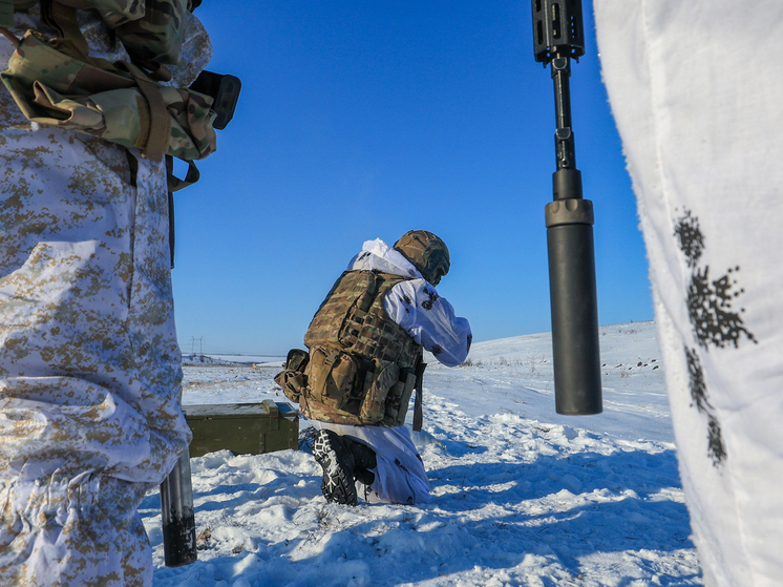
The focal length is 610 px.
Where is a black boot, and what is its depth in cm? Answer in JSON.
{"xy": [342, 465], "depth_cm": 234.1}
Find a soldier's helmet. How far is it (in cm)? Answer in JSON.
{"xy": [425, 254], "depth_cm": 282.9}
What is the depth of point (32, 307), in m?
1.127
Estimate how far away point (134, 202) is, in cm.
125.3
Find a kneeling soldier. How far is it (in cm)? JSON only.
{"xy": [375, 367], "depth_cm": 254.6}
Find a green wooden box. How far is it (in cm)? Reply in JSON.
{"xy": [242, 427], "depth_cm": 290.9}
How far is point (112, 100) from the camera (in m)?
1.204
